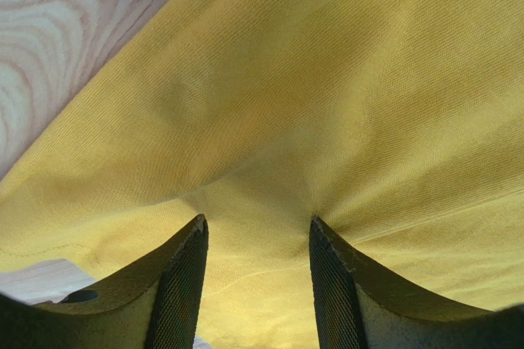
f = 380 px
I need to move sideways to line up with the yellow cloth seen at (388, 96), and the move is 4 centimeters to the right.
